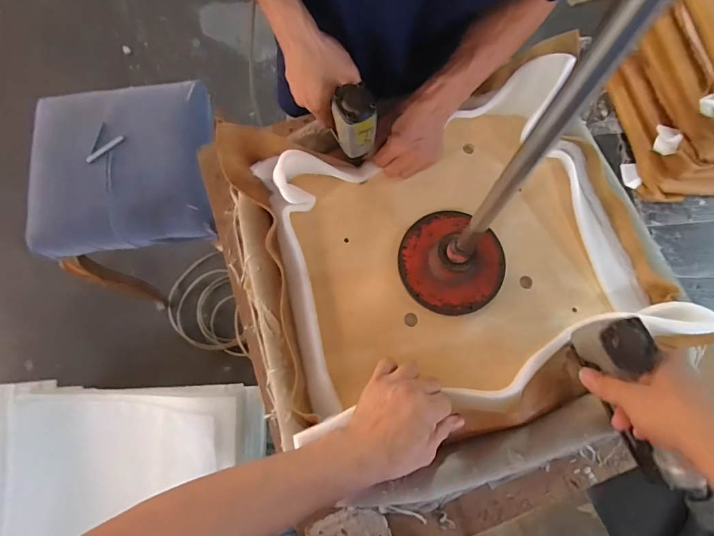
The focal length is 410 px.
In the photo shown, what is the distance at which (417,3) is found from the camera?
0.49m

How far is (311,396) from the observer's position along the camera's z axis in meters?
0.51

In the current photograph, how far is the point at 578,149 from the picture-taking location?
570 millimetres

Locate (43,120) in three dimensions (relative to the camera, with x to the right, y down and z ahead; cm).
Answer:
(-78.7, -37.4, 107.2)

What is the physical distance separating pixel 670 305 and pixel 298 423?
0.48 meters

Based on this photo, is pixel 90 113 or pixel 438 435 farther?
pixel 90 113

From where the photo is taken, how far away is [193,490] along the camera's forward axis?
1.166 feet

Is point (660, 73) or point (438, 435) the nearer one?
point (438, 435)

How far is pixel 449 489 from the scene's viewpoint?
47.0cm

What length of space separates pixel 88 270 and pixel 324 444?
1.11 metres

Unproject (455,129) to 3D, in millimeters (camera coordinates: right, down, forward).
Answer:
(150, -209, 607)

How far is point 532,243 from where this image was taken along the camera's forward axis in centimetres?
57.4

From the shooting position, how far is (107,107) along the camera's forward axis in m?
1.06

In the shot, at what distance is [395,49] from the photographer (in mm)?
514

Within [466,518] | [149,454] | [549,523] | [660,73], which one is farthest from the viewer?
[549,523]

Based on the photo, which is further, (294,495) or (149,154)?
(149,154)

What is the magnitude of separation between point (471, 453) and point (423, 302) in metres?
0.19

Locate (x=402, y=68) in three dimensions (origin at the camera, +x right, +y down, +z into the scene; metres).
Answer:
(0.061, -0.262, 0.531)

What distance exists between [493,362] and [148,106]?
1042 millimetres

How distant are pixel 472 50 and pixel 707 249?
797 mm

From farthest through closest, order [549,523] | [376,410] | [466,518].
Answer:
1. [549,523]
2. [466,518]
3. [376,410]

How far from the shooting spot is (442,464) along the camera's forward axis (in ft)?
1.59

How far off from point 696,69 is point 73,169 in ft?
4.66
